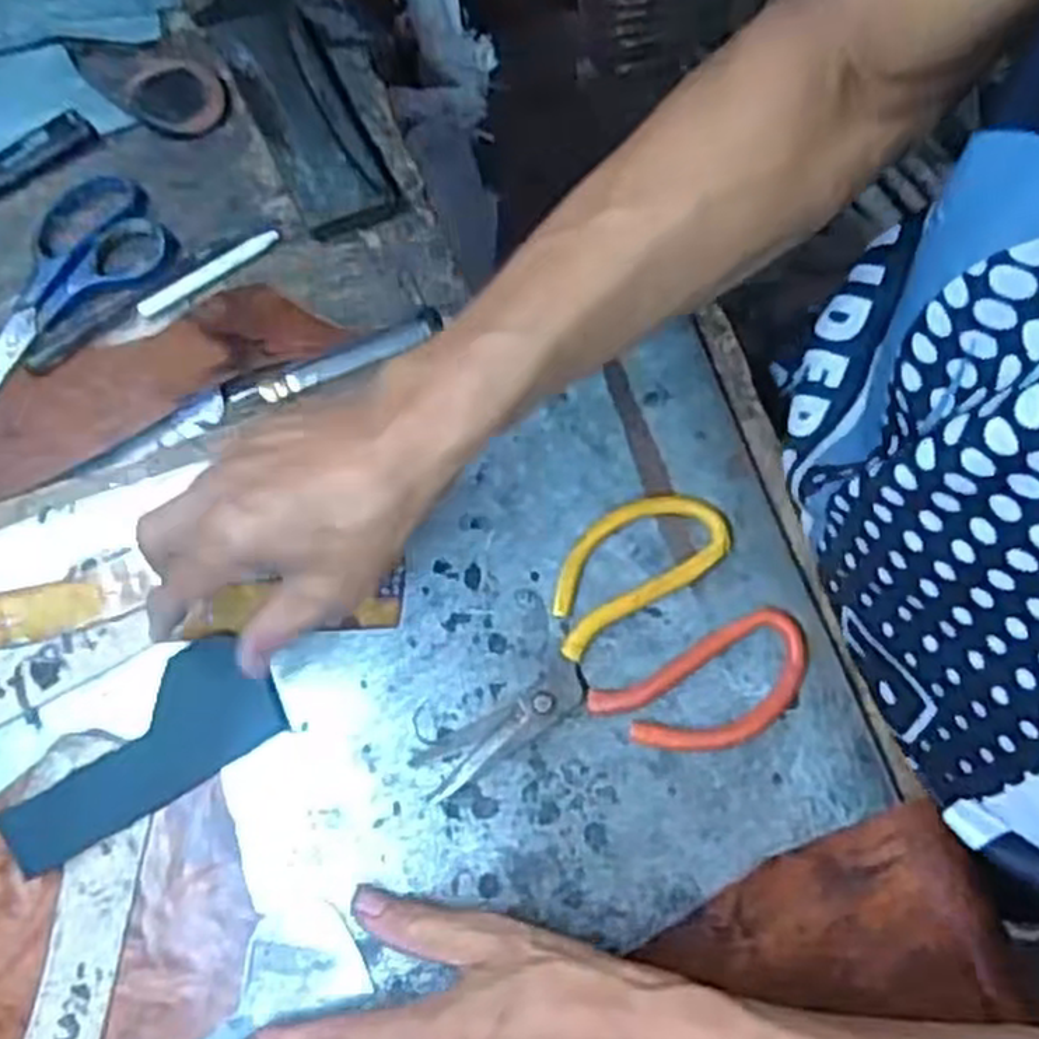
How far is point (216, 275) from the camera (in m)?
0.554
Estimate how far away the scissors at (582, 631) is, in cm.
46.7
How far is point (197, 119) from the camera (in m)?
0.588
